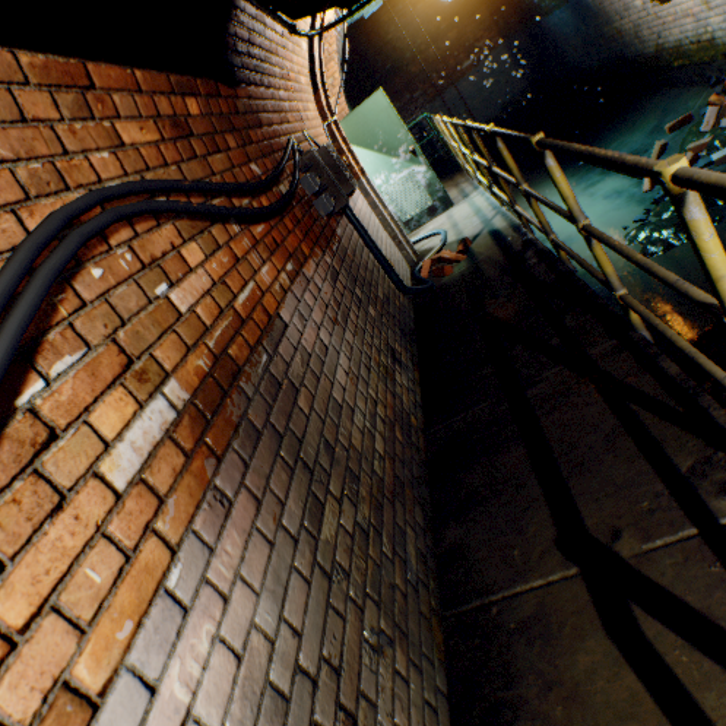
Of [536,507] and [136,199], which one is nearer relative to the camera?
[136,199]

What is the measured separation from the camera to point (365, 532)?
189 centimetres

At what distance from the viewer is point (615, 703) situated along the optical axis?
1541 millimetres

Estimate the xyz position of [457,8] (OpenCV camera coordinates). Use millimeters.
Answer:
(2432, -9195, 11757)

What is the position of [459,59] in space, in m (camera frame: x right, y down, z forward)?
(2.56, -8.19, 12.30)

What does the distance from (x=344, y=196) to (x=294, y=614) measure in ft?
10.7

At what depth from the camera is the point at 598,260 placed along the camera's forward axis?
254 cm

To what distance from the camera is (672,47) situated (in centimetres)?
688

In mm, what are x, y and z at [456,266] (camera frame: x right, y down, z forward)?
(1044, -1104, 5326)

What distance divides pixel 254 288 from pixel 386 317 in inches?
77.9

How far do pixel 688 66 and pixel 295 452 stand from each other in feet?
27.4

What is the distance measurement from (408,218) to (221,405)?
691cm

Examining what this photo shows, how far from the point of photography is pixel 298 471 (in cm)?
168

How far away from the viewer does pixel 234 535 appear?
4.14ft

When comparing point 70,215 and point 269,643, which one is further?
point 269,643

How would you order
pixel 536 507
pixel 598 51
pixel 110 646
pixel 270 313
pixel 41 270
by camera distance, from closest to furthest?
pixel 110 646
pixel 41 270
pixel 270 313
pixel 536 507
pixel 598 51

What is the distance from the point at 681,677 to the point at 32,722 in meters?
1.68

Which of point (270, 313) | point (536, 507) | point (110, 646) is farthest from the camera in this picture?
point (536, 507)

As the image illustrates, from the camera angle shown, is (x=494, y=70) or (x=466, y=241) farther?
(x=494, y=70)

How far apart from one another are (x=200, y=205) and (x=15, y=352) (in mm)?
1086

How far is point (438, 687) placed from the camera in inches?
71.4

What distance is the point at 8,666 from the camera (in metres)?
0.71

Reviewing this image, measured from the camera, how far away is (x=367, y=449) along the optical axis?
7.51 ft
